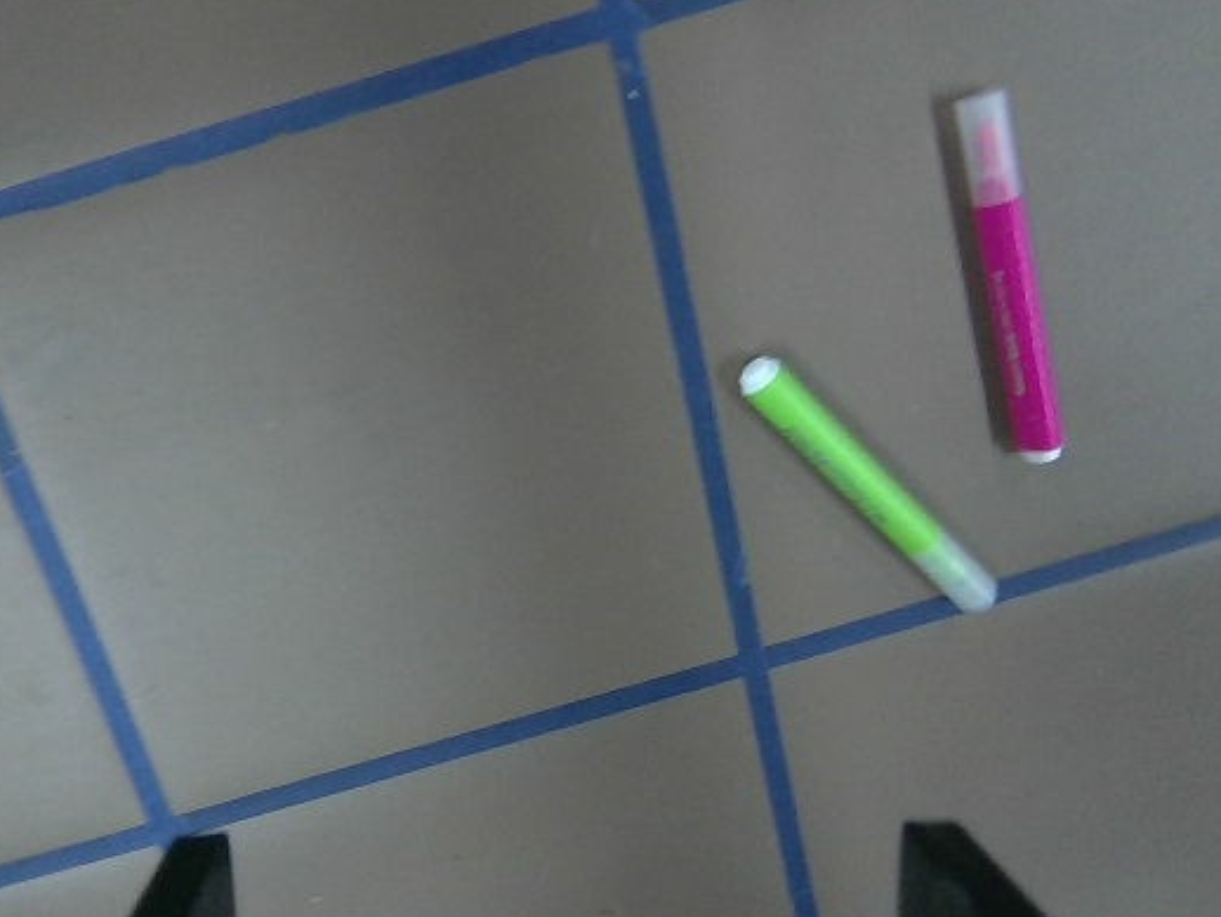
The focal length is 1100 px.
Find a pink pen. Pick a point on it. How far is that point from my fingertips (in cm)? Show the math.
Where the fingertips would meet: pixel (559, 852), depth ≈ 16.0 cm
Pink pen: pixel (1000, 215), depth ≈ 34.7 cm
Forward = object depth − fingertip depth = 34.7 − 16.0 = 18.7 cm
Right of the fingertips ≈ 15.4 cm
Down from the fingertips ≈ -13.4 cm
Straight-line distance = √(forward² + right² + down²) = √(18.7² + 15.4² + (-13.4)²) = 27.7 cm
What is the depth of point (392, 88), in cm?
32.5
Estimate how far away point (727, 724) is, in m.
0.389
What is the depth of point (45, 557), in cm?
35.5
